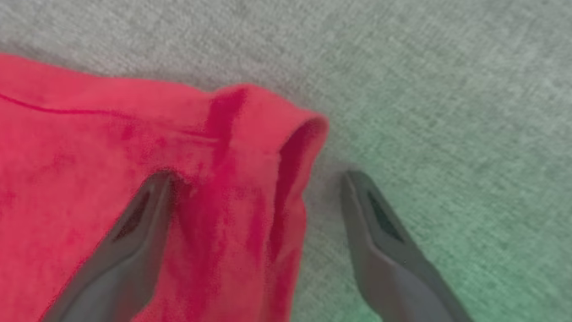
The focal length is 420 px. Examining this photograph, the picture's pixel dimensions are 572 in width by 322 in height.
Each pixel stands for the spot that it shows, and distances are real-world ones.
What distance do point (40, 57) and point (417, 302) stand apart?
0.336ft

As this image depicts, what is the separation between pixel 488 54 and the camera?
10.0 centimetres

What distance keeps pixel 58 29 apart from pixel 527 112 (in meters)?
0.118

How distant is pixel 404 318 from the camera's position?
73mm

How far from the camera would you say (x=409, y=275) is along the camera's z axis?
77mm

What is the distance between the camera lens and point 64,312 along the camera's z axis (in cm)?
6.6

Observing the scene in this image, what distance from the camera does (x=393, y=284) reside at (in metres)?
0.078

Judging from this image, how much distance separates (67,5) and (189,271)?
7.4cm

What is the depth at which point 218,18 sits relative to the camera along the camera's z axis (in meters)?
0.099

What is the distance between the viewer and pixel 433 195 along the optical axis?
0.103m

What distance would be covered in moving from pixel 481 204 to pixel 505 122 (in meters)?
0.020

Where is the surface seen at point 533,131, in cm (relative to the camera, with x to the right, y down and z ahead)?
(5.8, -0.7, 10.2)

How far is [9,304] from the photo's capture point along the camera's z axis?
0.102 m

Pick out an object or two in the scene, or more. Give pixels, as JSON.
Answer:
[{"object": "red hem", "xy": [291, 146]}]

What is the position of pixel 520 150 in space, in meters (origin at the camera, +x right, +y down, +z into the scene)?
(0.055, -0.003, 0.102)
